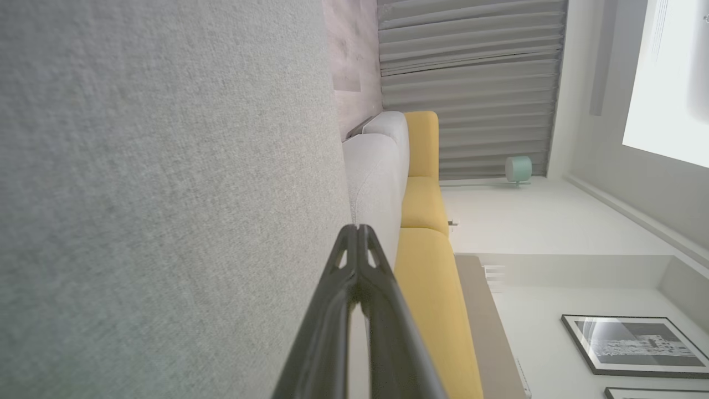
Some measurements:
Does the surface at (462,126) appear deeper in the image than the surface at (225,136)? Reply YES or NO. YES
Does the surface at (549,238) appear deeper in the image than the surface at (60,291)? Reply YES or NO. YES
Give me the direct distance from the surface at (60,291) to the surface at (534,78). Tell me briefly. My estimate is 4.04 metres.
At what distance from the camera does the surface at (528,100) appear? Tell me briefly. Roughly 3.19 metres from the viewpoint.
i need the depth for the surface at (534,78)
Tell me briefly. Maybe 3.09 metres.
